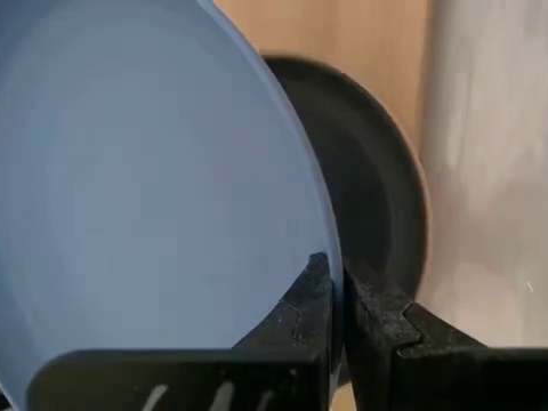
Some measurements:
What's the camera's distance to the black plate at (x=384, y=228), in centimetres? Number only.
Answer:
20.7
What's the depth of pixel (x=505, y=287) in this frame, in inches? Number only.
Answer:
8.4
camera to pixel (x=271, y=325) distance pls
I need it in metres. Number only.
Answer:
0.064
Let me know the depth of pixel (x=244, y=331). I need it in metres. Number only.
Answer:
0.131
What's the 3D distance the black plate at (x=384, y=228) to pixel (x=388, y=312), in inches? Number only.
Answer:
5.8
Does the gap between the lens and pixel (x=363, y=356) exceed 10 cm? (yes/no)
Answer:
no
